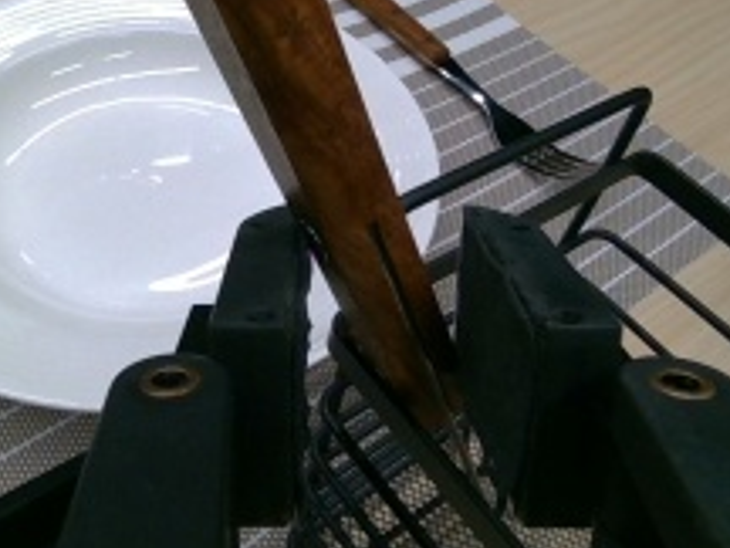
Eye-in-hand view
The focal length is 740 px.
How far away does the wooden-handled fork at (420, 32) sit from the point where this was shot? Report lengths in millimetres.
360 mm
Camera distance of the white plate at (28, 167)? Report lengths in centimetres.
27.4 cm
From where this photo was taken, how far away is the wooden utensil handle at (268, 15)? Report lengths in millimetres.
62 mm
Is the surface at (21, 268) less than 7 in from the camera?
no
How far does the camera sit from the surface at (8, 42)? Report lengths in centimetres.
28.2 cm
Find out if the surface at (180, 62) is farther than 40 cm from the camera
no
